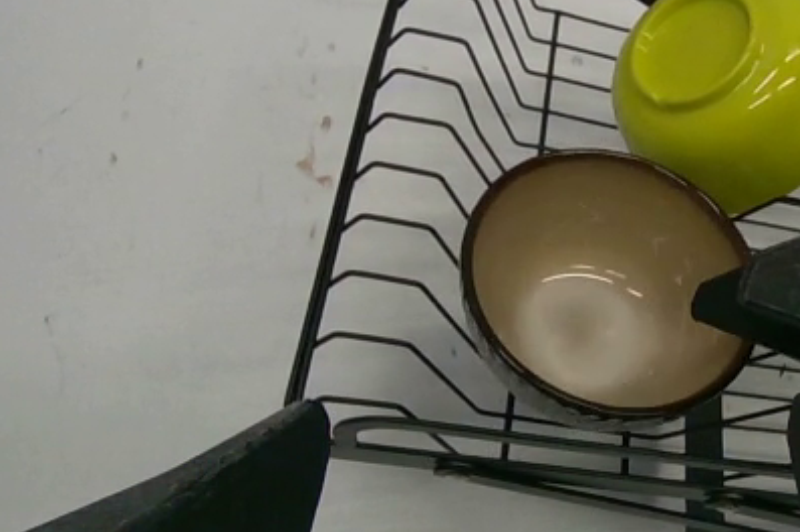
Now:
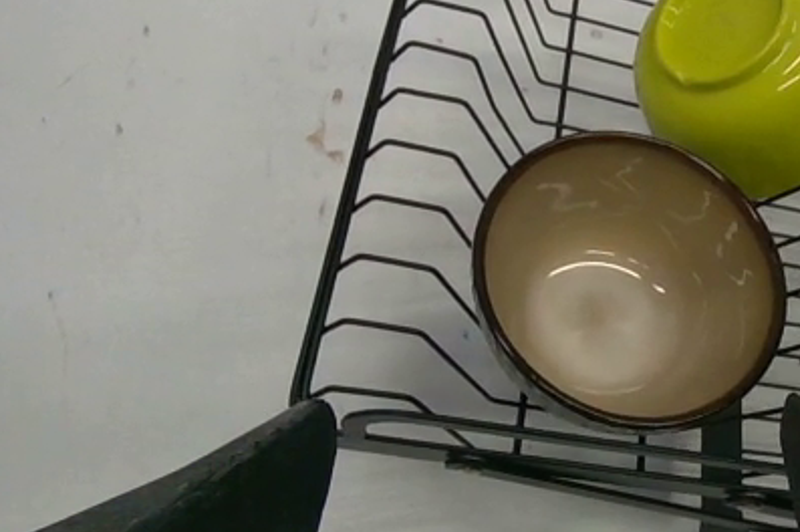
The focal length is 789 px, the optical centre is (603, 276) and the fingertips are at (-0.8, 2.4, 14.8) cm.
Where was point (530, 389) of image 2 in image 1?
[520, 388]
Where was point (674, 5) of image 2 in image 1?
[648, 30]
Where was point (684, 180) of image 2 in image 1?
[660, 195]
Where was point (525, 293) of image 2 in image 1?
[511, 301]
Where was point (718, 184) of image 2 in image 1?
[693, 198]
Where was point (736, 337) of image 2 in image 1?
[714, 339]
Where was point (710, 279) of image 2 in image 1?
[688, 287]
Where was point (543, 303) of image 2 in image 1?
[529, 310]
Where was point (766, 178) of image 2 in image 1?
[739, 193]
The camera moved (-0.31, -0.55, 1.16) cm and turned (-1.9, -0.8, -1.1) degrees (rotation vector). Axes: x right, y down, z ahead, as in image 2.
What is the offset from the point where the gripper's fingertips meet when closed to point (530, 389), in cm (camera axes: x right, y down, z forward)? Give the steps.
Same point in image 1: (520, 388)
Lens distortion: too large to triangulate
Estimated depth ~ 23.7 cm
Right of the camera = (x - centre x) * depth / focal length = (530 - 603) * 23.7 / 789 = -2.2 cm
Down from the camera = (y - centre y) * depth / focal length = (389 - 276) * 23.7 / 789 = 3.4 cm
From the fingertips = (right, down, depth) - fingertips = (-2.2, 3.4, 23.7) - (-0.8, 2.4, 14.8) = (-1.4, 1.0, 8.9) cm
Would the fingertips close on that exact spot? no
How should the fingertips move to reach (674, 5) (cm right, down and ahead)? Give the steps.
Same point in image 1: (648, 30)
Lens distortion: small
Without the rotation = (648, 30) rotated by (1.9, 0.8, 1.1) degrees = (665, 2)
Shift in x = 665 - 674 = -9 px, too small to triangulate
Estimated depth ~ 31.6 cm
Right of the camera = (x - centre x) * depth / focal length = (674 - 603) * 31.6 / 789 = 2.8 cm
Down from the camera = (y - centre y) * depth / focal length = (5 - 276) * 31.6 / 789 = -10.9 cm
From the fingertips = (right, down, depth) - fingertips = (2.8, -10.9, 31.6) - (-0.8, 2.4, 14.8) = (3.6, -13.3, 16.8) cm
Would the fingertips close on that exact spot? no
